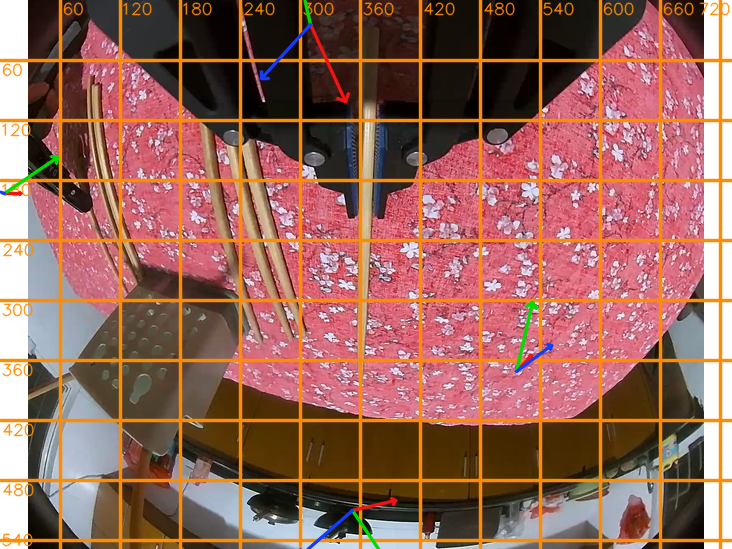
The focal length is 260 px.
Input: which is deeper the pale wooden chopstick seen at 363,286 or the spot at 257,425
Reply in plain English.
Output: Depth comparison of the pale wooden chopstick seen at 363,286 and the spot at 257,425: the farther is the spot at 257,425.
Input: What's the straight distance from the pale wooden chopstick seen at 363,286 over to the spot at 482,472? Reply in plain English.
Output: The actual distance between the pale wooden chopstick seen at 363,286 and the spot at 482,472 is close to 1328 mm.
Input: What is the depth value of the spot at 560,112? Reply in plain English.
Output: In camera coordinates, the spot at 560,112 has a depth of 78 mm.
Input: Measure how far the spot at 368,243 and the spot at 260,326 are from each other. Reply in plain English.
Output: The distance of the spot at 368,243 from the spot at 260,326 is about 140 mm.
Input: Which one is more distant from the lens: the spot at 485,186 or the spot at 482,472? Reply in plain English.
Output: Of the two, the spot at 485,186 and the spot at 482,472, the farther is the spot at 482,472.
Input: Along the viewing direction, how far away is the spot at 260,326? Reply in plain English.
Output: The z-distance from the camera to the spot at 260,326 is 217 mm.
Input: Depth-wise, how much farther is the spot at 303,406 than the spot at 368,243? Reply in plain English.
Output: The difference in camera distance, the spot at 303,406 minus the spot at 368,243, is 1080 mm.
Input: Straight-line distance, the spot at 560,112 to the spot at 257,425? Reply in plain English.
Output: The estimated distance from the spot at 257,425 to the spot at 560,112 is 1494 mm.
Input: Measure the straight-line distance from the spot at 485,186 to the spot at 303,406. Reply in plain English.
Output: The spot at 485,186 and the spot at 303,406 are 1384 mm apart.
